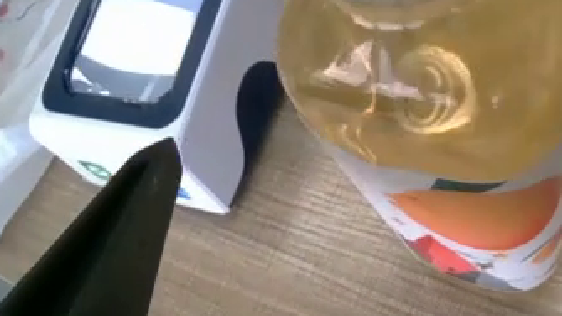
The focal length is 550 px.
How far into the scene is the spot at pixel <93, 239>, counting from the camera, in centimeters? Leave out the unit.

9.4

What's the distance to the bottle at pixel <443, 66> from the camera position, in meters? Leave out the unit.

0.087

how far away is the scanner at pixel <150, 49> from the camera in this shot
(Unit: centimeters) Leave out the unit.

25.4

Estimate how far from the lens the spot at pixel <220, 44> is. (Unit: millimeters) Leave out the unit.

240

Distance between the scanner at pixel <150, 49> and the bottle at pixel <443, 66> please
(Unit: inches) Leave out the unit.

7.5

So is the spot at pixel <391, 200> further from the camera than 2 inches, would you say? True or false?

true

